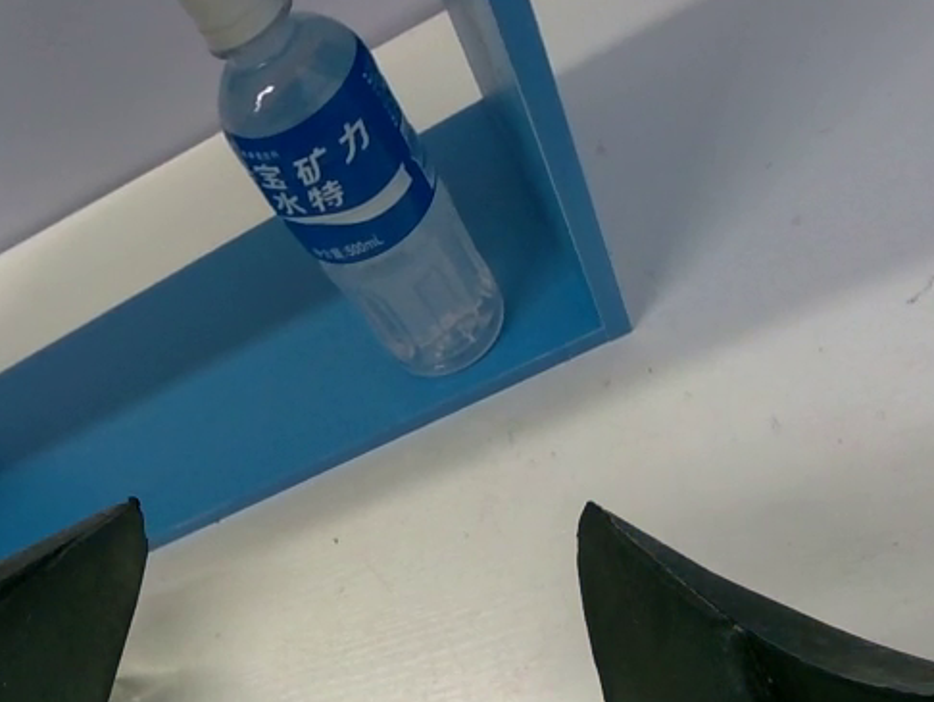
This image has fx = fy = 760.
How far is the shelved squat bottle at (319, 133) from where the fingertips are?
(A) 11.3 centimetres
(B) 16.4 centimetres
(B)
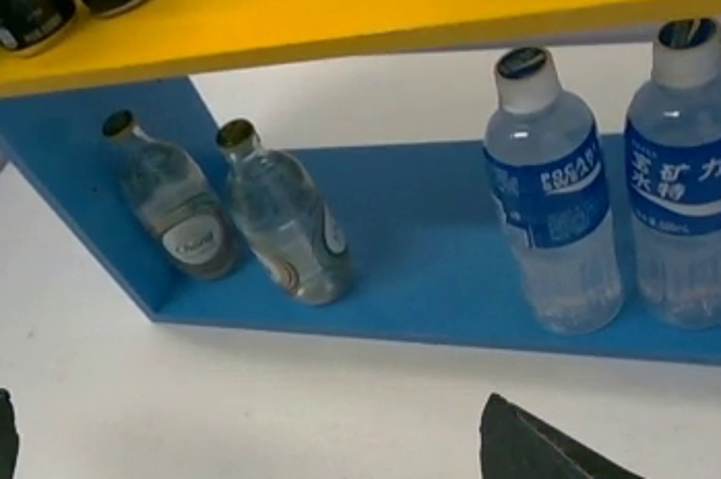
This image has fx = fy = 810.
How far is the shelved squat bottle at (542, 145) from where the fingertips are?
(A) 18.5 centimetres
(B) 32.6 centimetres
(B)
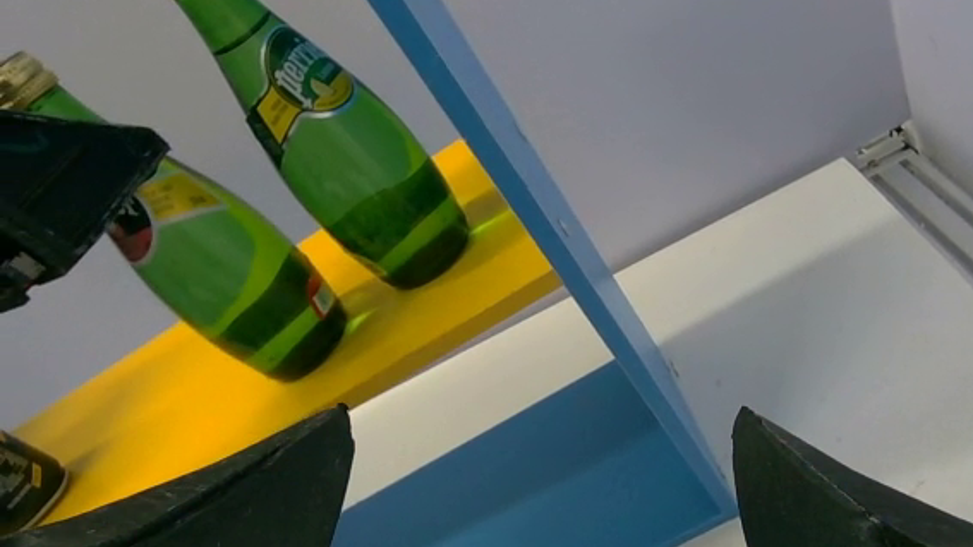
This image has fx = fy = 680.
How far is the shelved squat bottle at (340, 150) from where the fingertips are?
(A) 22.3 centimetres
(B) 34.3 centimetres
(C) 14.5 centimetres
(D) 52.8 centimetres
(A)
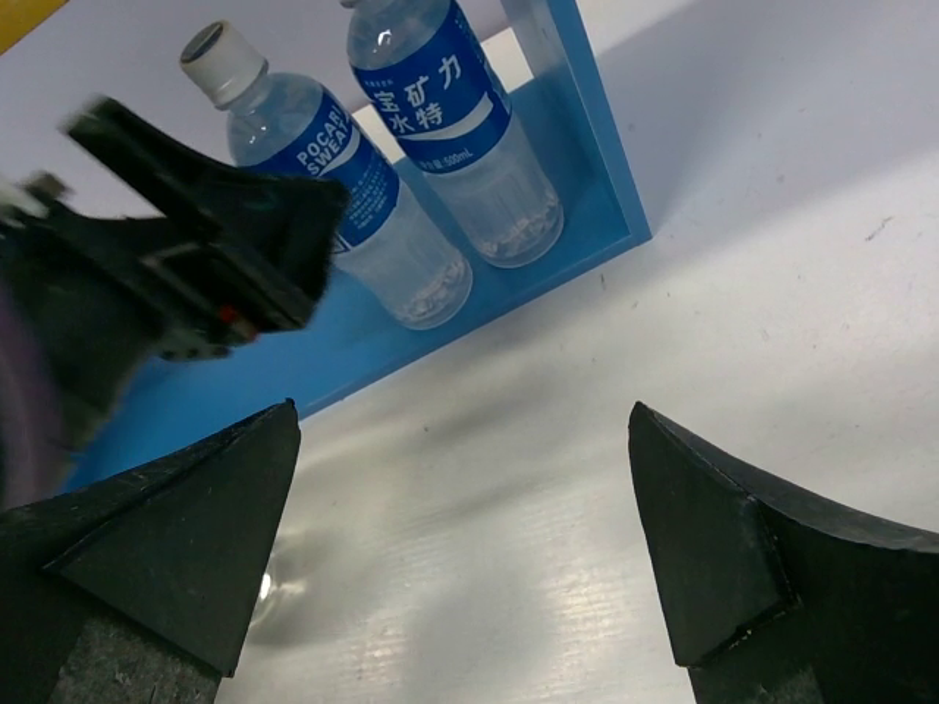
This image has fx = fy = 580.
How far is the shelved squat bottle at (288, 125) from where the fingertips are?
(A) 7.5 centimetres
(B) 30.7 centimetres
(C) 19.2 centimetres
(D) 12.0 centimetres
(C)
